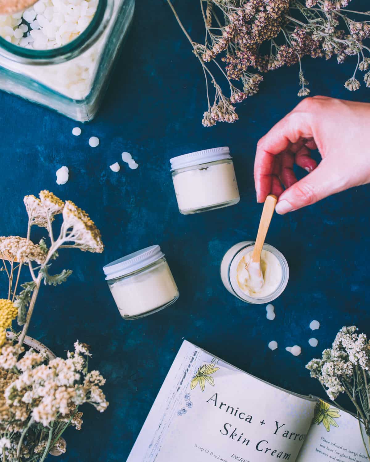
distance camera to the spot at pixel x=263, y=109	48.6 centimeters.
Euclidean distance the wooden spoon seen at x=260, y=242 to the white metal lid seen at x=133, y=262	11.4 centimeters.
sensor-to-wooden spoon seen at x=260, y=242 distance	45.3 centimeters.
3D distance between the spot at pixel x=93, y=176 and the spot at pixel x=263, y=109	17.2 centimeters.
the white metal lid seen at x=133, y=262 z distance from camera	43.5 centimeters.
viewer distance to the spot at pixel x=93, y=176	47.9 centimeters.
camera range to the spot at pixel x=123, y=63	47.2 centimeters.
